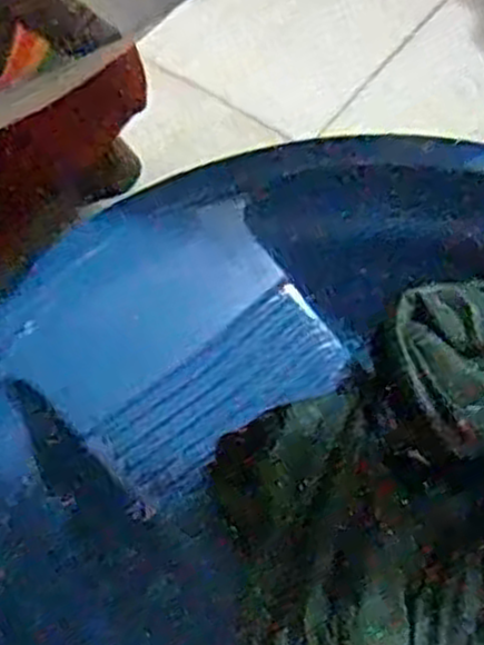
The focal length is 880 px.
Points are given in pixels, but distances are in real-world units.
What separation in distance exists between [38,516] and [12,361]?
85 mm

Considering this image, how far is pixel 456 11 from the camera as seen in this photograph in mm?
866

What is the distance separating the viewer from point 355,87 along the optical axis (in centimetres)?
85.7

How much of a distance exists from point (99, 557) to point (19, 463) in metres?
0.06

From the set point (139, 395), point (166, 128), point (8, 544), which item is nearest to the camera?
point (8, 544)

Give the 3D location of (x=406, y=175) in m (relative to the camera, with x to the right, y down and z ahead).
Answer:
(0.102, -0.089, 0.552)

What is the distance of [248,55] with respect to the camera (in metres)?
0.82

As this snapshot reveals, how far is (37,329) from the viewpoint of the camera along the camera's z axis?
50.1 cm

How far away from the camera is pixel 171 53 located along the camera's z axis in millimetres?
823

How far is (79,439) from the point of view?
0.49 m

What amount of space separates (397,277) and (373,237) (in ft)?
0.09

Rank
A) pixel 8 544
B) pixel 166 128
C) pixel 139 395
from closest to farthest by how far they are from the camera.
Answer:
pixel 8 544
pixel 139 395
pixel 166 128

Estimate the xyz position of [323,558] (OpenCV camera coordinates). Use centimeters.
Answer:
(4.3, 12.7, 46.3)

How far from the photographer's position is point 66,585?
0.45 metres

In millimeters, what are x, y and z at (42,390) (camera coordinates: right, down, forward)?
(-106, 38, 491)

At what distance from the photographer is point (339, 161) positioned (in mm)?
556

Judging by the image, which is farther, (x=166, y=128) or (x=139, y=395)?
(x=166, y=128)

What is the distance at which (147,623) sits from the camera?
45.0 centimetres

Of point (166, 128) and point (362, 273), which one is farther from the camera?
point (166, 128)

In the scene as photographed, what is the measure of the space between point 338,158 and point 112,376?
0.631 ft

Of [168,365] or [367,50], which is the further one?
[367,50]

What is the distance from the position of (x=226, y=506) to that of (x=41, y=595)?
105mm

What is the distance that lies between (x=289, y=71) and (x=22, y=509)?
1.669ft
